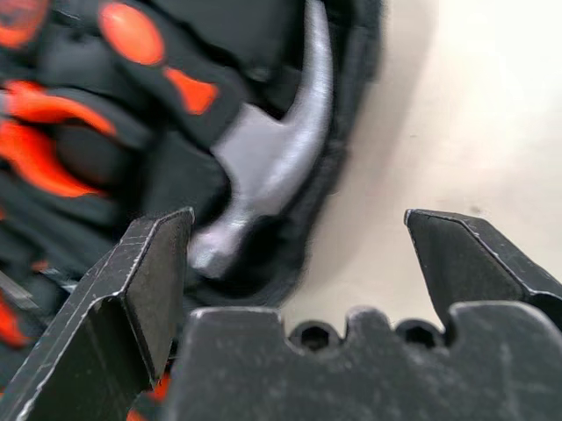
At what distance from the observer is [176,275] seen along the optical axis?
0.087m

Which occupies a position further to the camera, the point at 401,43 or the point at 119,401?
the point at 401,43

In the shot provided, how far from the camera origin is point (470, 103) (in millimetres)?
119

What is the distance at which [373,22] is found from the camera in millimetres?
126

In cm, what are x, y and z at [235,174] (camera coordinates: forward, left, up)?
(12.5, 1.5, 1.2)

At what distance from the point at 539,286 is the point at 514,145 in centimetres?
7.1

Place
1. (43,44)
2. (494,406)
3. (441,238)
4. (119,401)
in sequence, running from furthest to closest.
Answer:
(43,44), (441,238), (119,401), (494,406)

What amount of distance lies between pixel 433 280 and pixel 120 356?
0.078 metres

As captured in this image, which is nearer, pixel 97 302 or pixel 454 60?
pixel 97 302

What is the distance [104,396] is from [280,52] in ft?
0.366

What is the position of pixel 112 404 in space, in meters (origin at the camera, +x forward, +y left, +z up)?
(0.061, 0.029, -0.035)

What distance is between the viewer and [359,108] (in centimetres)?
12.9

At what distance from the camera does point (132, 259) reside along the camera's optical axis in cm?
6.7

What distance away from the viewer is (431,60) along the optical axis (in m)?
0.123

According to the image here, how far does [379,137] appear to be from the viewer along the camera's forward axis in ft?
0.418

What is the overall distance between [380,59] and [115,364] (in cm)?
12.5

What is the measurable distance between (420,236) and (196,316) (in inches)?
2.92

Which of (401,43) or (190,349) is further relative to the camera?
(401,43)

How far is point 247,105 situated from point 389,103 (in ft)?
0.168

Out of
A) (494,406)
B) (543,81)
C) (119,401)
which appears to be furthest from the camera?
(543,81)

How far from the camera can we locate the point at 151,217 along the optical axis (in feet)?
0.269

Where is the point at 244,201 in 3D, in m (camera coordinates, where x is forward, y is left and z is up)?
(0.127, 0.012, 0.002)

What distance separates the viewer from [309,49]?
0.124 metres
